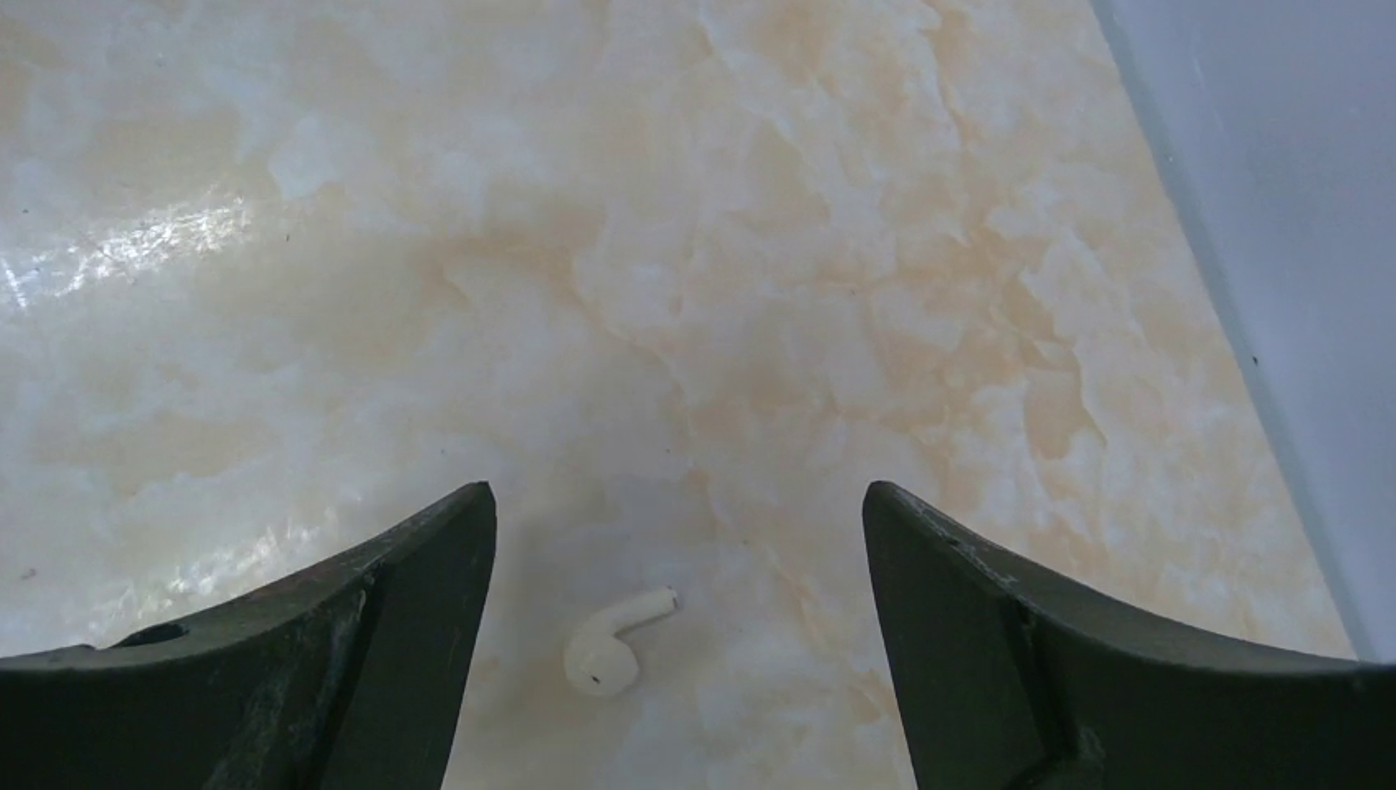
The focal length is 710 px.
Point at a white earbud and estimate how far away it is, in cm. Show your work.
Pixel: (598, 657)
Edges: (584, 692), (639, 594)
Size in pixels = √((639 - 584)² + (692 - 594)²) = 112 px
Actual size ≈ 2.6 cm
Distance from the camera = focal length · actual size / size in pixels = 710 · 2.6 / 112 = 16.5 cm
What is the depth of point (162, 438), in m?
0.151
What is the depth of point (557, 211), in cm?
18.2
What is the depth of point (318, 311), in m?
0.163
